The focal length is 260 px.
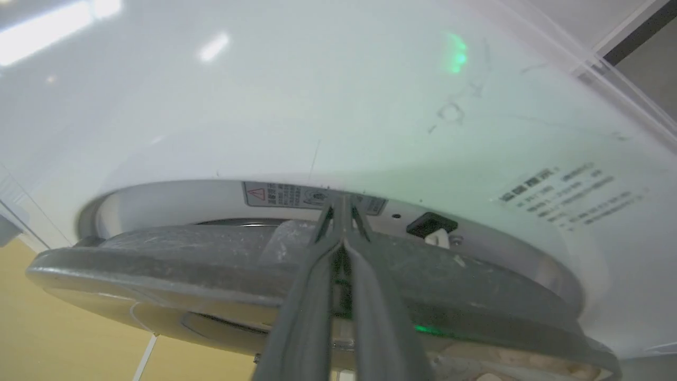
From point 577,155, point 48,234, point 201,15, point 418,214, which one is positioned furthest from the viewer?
point 48,234

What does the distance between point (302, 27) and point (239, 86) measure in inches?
1.08

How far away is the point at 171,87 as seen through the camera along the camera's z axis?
82mm

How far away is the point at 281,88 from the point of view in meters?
0.078

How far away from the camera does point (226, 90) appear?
8.1cm

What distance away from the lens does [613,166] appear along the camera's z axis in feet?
0.283

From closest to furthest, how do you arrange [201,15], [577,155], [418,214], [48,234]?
[201,15] < [577,155] < [418,214] < [48,234]

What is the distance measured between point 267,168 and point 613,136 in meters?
0.119

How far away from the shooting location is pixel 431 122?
8.1 cm

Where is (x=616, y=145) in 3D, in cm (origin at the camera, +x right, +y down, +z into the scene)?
(9.0, -1.4, 8.0)

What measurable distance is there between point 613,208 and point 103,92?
0.650 feet

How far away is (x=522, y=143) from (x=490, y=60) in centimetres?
3.3

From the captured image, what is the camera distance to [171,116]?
0.299 feet

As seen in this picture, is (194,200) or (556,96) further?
(194,200)

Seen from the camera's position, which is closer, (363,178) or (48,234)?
(363,178)

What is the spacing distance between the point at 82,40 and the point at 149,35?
2.3 cm

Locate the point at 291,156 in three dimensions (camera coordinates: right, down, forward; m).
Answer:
(-0.018, -0.012, 0.100)

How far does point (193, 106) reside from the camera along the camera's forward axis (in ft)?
0.285

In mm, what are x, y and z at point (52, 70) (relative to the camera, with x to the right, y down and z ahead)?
(-95, -39, 81)

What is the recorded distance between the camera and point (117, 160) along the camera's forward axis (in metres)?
0.114

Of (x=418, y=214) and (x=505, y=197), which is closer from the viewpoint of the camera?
(x=505, y=197)

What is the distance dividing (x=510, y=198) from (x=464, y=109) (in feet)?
0.166

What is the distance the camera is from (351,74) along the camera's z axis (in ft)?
0.237
